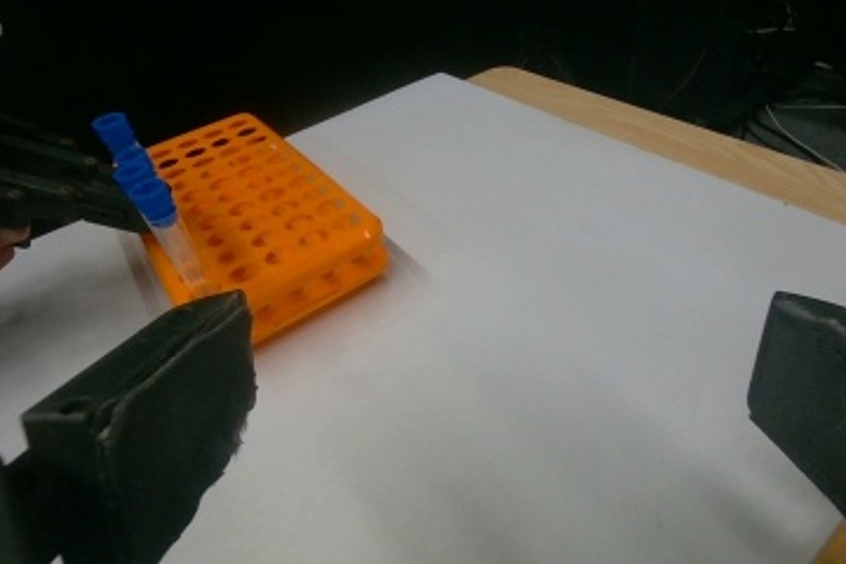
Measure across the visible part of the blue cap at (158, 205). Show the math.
Physical size ~ 2.4 cm
Edges: (140, 181), (171, 222)
Size in pixels = sqrt((171 - 140)**2 + (222 - 181)**2) = 51 px
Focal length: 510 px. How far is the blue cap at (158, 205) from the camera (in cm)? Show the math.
Depth = focal length * physical size / size in pixels = 510 * 2.4 / 51 = 24.0 cm
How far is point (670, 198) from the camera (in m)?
0.37
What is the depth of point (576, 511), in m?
0.22
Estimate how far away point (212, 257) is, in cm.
30.3
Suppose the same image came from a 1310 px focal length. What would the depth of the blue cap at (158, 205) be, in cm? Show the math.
Depth = focal length * physical size / size in pixels = 1310 * 2.4 / 51 = 61.6 cm
